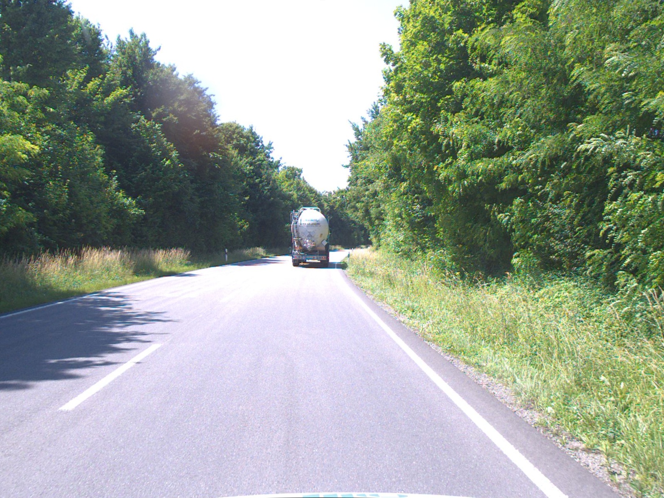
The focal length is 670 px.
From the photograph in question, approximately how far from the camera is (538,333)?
11.6 m

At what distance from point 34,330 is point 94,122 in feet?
101

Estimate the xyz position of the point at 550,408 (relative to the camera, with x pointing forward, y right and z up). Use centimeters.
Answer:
(694, 224, -157)

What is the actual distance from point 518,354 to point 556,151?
15.2ft

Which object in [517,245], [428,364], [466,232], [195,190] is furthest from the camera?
[195,190]

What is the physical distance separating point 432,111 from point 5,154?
51.7 ft

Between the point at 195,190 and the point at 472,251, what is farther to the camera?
the point at 195,190

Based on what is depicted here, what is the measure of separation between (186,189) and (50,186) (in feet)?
66.2

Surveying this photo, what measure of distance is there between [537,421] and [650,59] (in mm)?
5740

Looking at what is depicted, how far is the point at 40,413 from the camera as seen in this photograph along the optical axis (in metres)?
6.02

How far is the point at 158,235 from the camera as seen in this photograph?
45658 millimetres

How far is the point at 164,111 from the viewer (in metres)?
48.0

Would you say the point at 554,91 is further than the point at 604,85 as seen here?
Yes

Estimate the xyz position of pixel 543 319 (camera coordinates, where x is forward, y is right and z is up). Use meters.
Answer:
(11.99, 3.75, -1.20)

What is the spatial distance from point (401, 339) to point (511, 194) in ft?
31.0

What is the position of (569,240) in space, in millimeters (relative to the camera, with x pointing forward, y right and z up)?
(14488, 5105, 169)

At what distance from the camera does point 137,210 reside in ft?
125

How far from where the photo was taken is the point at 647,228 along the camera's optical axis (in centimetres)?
1034

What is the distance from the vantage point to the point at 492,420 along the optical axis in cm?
598

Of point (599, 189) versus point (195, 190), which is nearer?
point (599, 189)

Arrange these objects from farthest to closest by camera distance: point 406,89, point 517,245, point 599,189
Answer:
point 406,89 → point 517,245 → point 599,189

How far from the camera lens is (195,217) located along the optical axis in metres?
49.6

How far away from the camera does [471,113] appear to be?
59.2 ft
